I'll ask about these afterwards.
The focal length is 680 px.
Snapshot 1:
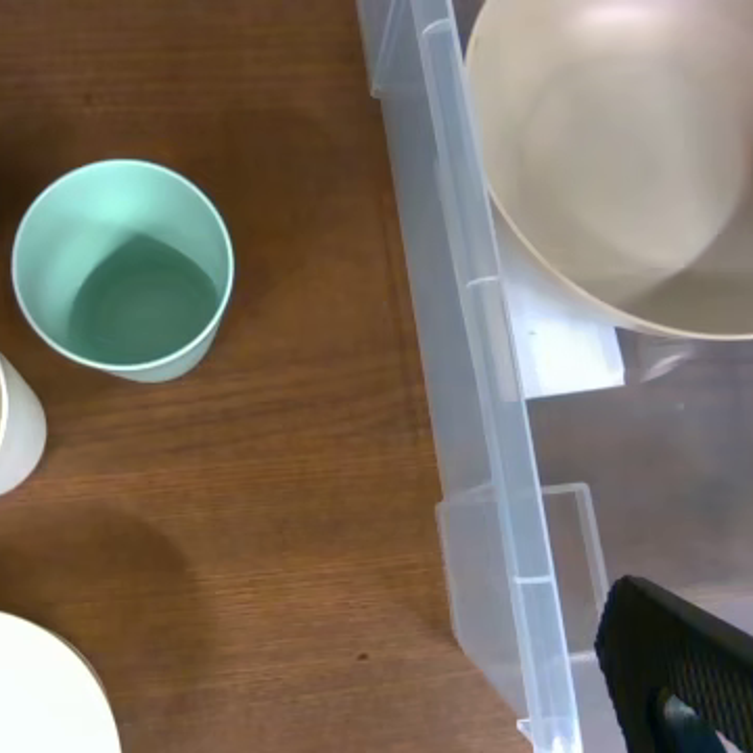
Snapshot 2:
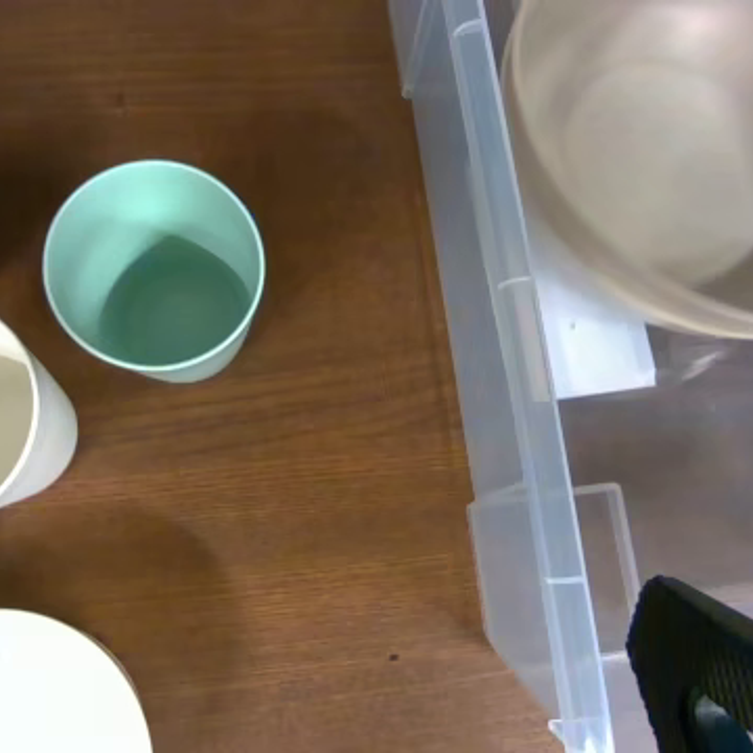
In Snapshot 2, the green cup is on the left.
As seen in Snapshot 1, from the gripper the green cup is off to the left.
